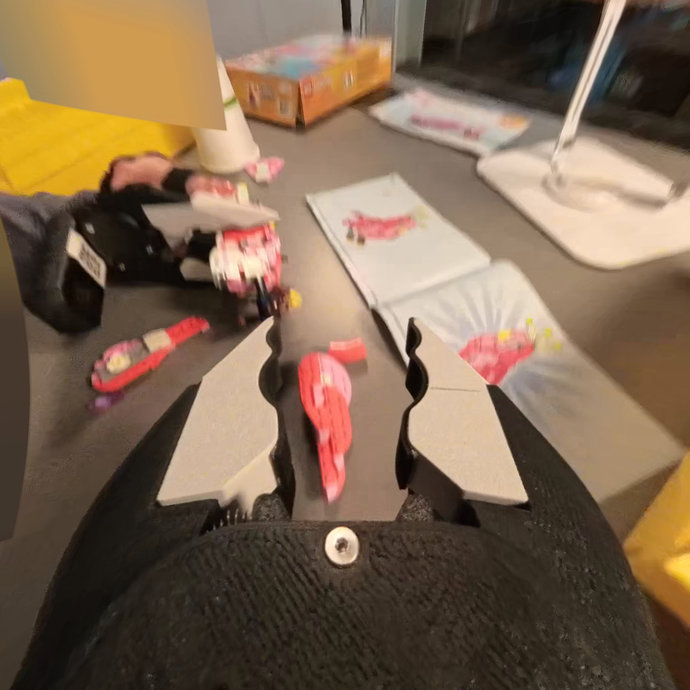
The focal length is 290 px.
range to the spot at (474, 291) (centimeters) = 24.1
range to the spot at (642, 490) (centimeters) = 16.7
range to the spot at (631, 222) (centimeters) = 29.1
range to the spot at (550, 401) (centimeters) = 20.0
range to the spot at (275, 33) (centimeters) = 244.5
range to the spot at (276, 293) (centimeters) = 21.3
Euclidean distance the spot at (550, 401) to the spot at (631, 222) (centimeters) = 23.7
